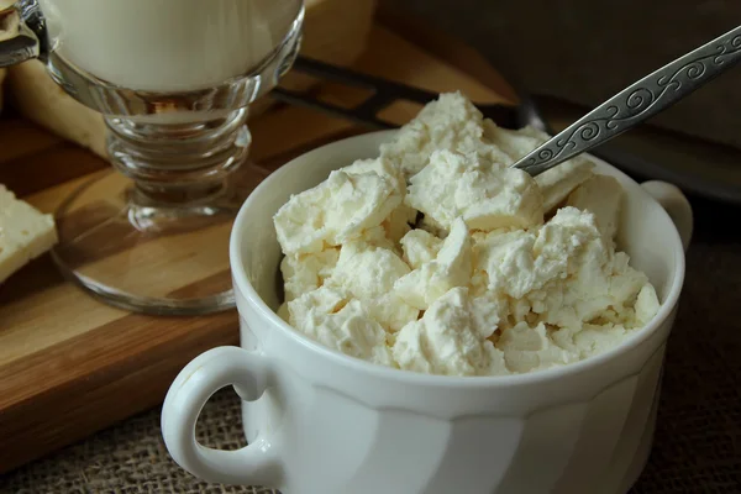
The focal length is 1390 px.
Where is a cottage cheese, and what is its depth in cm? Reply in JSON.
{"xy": [460, 253], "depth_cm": 34.0}
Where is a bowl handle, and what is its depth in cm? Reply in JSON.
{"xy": [192, 405], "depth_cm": 33.3}
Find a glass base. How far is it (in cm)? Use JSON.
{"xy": [148, 247], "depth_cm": 43.1}
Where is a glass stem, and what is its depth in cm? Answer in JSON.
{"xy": [178, 156], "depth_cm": 42.6}
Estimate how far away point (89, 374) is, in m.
0.383
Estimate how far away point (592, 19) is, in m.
0.584
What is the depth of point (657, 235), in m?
0.370
